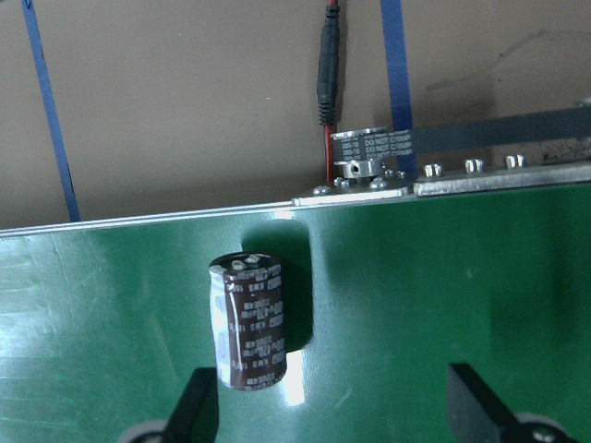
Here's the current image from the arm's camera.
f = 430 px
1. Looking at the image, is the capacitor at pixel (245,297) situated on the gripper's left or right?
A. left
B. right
A.
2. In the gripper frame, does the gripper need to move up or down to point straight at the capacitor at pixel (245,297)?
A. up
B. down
A.
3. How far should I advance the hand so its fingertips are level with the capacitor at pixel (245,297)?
1.2 centimeters.
